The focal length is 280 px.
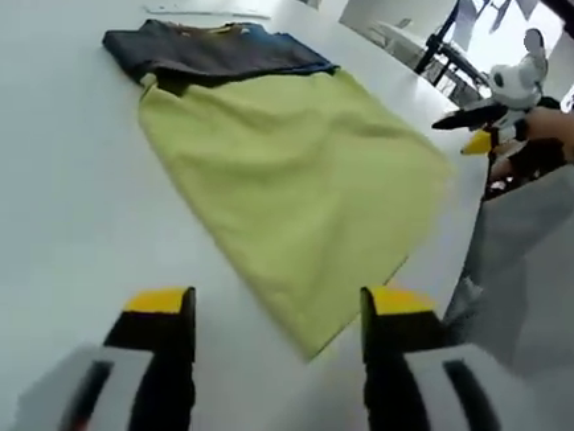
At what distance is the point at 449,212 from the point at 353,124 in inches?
6.06

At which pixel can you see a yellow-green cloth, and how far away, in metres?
[290, 175], 0.215 metres

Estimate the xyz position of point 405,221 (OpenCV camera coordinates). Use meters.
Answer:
(0.110, 0.008, 0.244)

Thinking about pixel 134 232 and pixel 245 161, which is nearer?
pixel 134 232

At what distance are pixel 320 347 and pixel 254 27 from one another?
47.3cm

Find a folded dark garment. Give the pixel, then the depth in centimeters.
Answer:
[203, 52], 27.9 centimeters

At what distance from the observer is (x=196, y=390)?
109mm

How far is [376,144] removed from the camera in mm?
304

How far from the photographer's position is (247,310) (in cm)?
14.5

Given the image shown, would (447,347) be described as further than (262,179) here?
No

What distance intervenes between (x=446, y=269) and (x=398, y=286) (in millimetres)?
72

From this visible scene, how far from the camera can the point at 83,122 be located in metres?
0.167

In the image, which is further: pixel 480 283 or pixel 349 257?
pixel 480 283

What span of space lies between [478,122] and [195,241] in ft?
1.508

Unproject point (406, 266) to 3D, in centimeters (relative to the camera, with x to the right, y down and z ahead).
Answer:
(9.7, 4.4, 21.0)

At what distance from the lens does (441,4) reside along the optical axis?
3.136 m

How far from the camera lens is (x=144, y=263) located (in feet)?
0.445

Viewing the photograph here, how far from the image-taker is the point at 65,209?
0.420 ft

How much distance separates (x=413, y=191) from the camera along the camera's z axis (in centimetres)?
28.0
